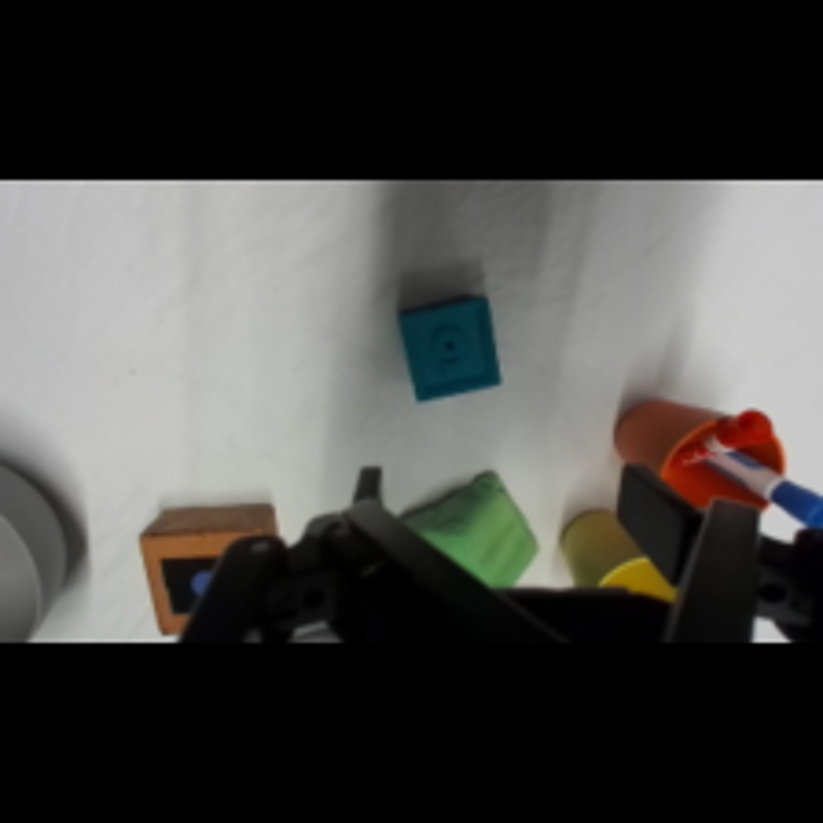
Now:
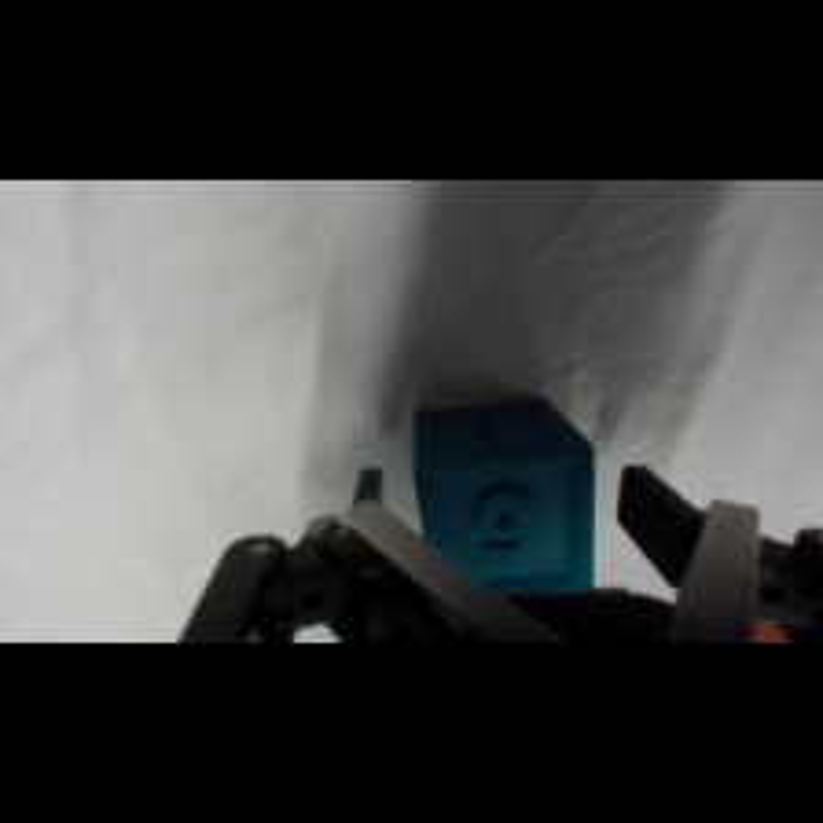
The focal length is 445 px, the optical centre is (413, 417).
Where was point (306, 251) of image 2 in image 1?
[328, 221]
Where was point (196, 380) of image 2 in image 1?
[270, 303]
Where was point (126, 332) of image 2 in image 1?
[229, 278]
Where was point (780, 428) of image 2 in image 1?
[609, 298]
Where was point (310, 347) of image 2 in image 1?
[334, 276]
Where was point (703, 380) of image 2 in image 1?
[560, 273]
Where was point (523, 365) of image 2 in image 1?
[456, 275]
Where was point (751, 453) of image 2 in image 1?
[596, 316]
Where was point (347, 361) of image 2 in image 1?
[356, 283]
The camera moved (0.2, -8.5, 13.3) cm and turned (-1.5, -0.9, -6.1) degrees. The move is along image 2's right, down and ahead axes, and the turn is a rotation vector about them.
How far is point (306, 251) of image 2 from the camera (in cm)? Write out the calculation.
Match in image 1: (328, 221)
Lens distortion: small
Corrected for the turn = (328, 221) rotated by (1.5, 0.9, 6.1) degrees = (356, 200)
Disparity in y = 200 - 251 = -51 px
Pixels from centre = 200 - 417 = -217 px
Depth = (focal length * move down - pixels from centre * move ahead) / disparity = (445 * (-8.5) - (-217) * 13.3) / (-51) = (-3782.5 - (-2886.1)) / (-51) = -896.4 / (-51) = 17.6 cm
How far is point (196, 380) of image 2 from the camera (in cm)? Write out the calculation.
Match in image 1: (270, 303)
Lens distortion: small
Corrected for the turn = (270, 303) rotated by (1.5, 0.9, 6.1) degrees = (290, 277)
Disparity in y = 277 - 380 = -103 px
Pixels from centre = 277 - 417 = -140 px
Depth = (focal length * move down - pixels from centre * move ahead) / disparity = (445 * (-8.5) - (-140) * 13.3) / (-103) = (-3782.5 - (-1862)) / (-103) = -1920.5 / (-103) = 18.6 cm
